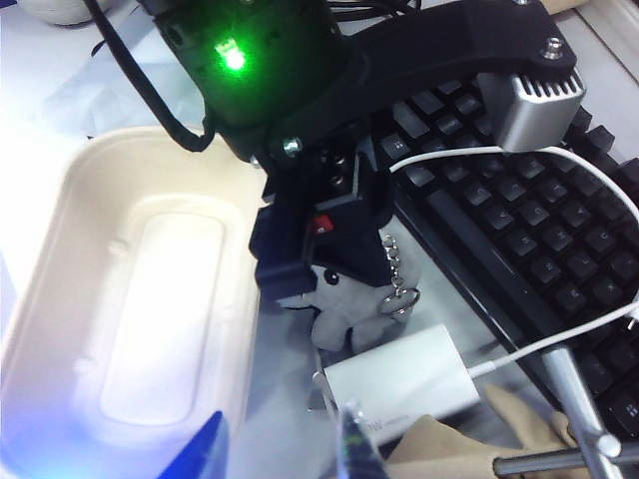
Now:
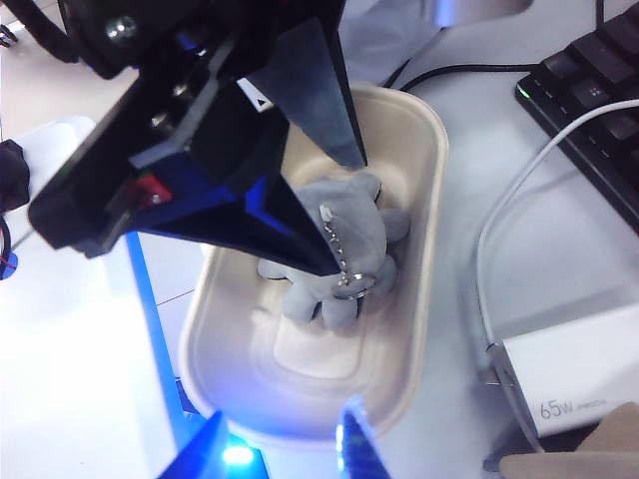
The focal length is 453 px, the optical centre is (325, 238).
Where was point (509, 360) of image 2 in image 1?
[329, 386]
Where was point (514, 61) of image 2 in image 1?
hidden
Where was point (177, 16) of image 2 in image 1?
moved
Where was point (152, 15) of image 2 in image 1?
moved
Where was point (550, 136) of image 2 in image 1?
hidden
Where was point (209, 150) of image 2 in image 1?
moved
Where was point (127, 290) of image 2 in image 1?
out of view
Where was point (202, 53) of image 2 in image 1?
moved
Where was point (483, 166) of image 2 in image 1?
hidden
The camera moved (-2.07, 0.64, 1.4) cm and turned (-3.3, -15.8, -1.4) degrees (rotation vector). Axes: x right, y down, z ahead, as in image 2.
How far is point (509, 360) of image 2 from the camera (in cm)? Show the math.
Same point in image 1: (329, 386)
Lens distortion: small
Without the rotation = (329, 386) rotated by (3.3, 15.8, 1.4) degrees = (453, 364)
Shift in x = 453 − 509 = -56 px
Pixels from centre = 453 − 325 = 128 px
Depth = (focal length × move right − pixels from centre × move ahead) ÷ shift = (453 × (-2.07) − 128 × 1.4) ÷ (-56) = (-937.71 − 179.2) ÷ (-56) = -1116.91 ÷ (-56) = 19.9 cm
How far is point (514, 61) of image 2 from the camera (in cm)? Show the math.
Same point in image 1: hidden, so can't triangulate
Depth ≈ 29.7 cm
